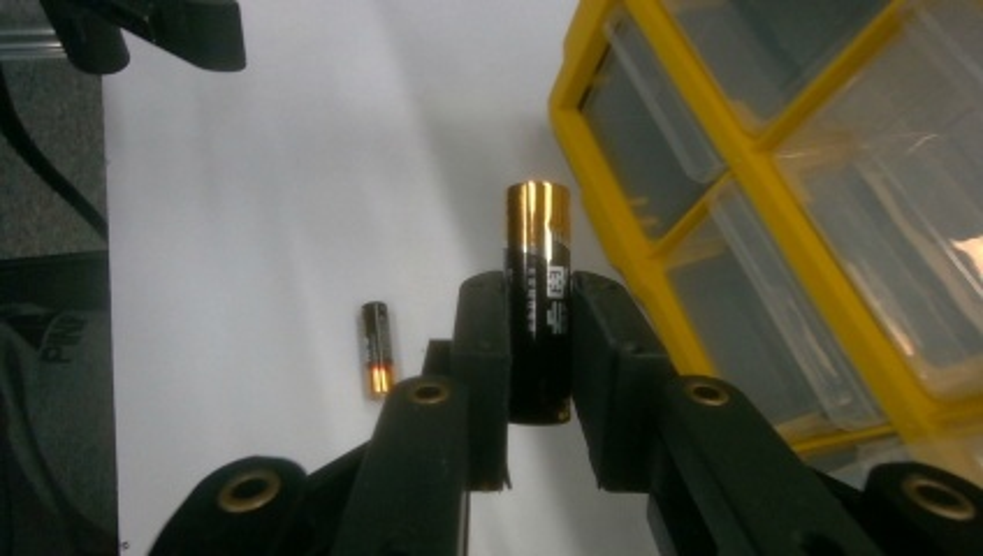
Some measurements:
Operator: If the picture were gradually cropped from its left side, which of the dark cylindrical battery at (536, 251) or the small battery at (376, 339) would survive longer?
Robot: The dark cylindrical battery
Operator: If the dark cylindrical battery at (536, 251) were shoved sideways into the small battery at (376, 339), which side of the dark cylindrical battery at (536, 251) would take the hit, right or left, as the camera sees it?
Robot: Left
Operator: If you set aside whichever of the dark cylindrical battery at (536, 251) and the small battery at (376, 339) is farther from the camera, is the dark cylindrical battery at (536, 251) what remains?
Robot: Yes
